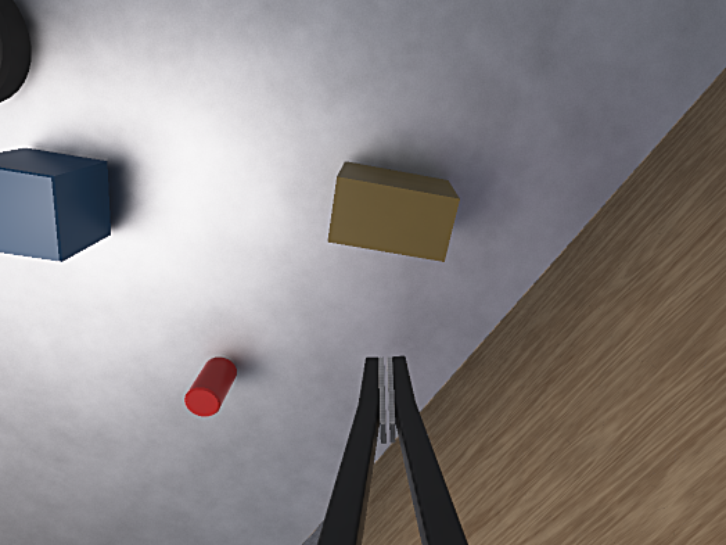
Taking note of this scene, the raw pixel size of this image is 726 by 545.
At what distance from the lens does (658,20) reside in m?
0.273

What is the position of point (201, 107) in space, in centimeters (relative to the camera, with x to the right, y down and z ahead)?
(-11.1, -11.5, 31.1)

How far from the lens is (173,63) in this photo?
30.1 cm

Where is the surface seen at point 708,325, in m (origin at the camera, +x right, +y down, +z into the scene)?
(0.462, 0.070, 0.573)

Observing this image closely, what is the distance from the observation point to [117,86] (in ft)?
1.014

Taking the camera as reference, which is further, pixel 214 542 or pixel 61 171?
pixel 214 542

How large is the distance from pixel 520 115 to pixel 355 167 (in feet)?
0.396

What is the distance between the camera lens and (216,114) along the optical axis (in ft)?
1.025

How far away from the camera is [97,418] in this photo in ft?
1.393

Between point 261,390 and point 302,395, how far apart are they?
0.120ft

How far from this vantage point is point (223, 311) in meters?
0.375

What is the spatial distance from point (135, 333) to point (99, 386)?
0.220 feet

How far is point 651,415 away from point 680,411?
1.56 inches

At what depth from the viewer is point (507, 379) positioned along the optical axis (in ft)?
2.974

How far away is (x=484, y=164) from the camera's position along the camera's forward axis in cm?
31.6
